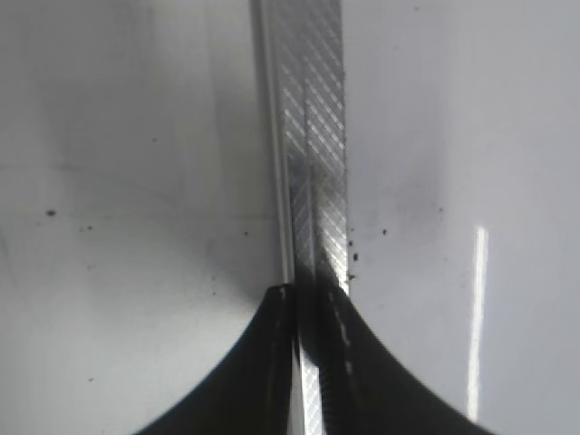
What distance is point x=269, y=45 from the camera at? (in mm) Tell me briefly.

It's about 105 millimeters away.

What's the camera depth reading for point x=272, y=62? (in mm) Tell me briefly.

Point x=272, y=62 sits about 106 millimeters away.

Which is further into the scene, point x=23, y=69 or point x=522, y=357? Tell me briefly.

Looks like point x=522, y=357.

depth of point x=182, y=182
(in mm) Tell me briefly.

The camera is 113 millimeters from point x=182, y=182.

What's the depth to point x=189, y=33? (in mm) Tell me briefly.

Its depth is about 105 millimeters.

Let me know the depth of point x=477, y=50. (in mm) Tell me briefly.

Somewhere near 121 millimeters.

